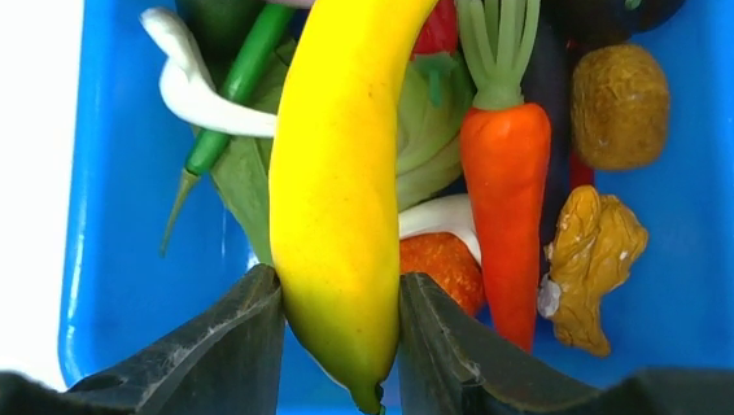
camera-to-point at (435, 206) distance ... 30.2 centimetres
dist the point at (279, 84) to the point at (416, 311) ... 23.7 centimetres
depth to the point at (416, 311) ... 11.0 centimetres
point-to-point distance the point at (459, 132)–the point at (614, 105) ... 7.3 centimetres
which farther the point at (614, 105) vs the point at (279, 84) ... the point at (279, 84)
